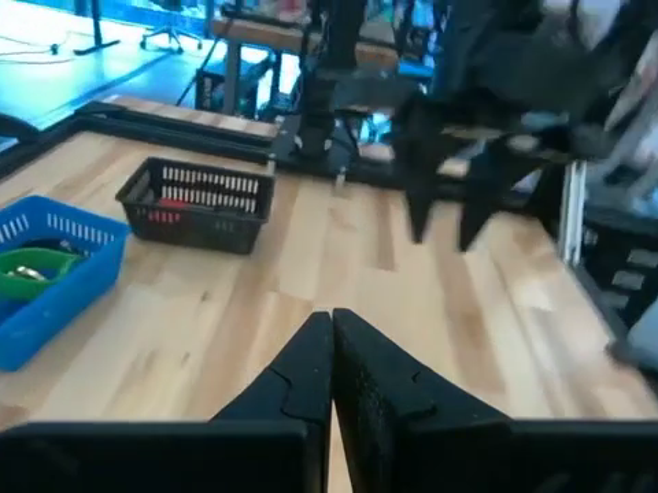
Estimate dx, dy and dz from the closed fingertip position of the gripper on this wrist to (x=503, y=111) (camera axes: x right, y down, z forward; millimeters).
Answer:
(105, -102, 169)

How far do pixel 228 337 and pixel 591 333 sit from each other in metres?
0.379

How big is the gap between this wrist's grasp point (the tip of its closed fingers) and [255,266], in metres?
0.367

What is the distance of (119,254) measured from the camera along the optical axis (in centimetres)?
37.6

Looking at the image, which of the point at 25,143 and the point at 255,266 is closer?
the point at 255,266

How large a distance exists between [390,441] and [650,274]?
2.703ft

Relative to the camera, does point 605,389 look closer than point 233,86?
Yes

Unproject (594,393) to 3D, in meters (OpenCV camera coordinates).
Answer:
(0.236, 0.132, 0.412)

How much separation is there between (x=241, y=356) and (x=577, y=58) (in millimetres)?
302

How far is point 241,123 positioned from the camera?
0.802 meters

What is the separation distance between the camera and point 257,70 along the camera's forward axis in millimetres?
2656

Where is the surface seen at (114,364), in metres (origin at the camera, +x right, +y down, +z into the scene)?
(-0.166, 0.092, 0.329)

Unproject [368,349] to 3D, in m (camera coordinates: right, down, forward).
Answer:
(0.007, 0.019, 0.082)

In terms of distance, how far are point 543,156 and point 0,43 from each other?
15.570 ft

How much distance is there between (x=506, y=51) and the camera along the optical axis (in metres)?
0.251

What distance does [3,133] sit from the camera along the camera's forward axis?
557 millimetres

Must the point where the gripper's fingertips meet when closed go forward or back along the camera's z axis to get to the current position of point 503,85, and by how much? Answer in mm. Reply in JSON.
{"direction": "forward", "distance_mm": 143}

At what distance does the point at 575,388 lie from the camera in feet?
1.351

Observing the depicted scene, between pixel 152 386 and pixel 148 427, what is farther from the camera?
pixel 152 386

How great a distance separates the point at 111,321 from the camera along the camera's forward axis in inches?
14.31

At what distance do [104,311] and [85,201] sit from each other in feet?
0.645

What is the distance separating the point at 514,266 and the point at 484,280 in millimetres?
67

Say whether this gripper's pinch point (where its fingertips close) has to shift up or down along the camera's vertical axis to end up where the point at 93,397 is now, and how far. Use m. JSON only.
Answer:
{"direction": "down", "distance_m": 0.088}

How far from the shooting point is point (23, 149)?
0.554 metres

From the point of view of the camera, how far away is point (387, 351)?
0.082 m

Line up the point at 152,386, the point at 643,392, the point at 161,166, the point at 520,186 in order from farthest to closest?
the point at 520,186 > the point at 161,166 > the point at 643,392 > the point at 152,386

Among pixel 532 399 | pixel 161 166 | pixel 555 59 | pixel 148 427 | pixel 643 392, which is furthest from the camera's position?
pixel 161 166
